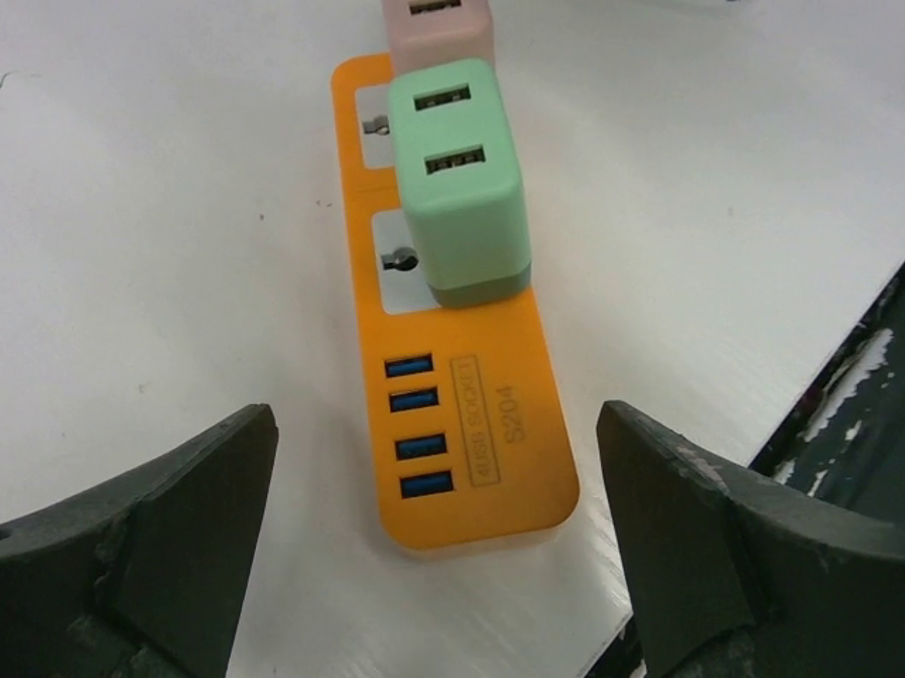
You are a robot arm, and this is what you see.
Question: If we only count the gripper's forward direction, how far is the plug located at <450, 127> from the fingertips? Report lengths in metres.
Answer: Approximately 0.037 m.

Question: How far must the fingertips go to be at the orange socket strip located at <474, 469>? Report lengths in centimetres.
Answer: It measures 1.5 cm.

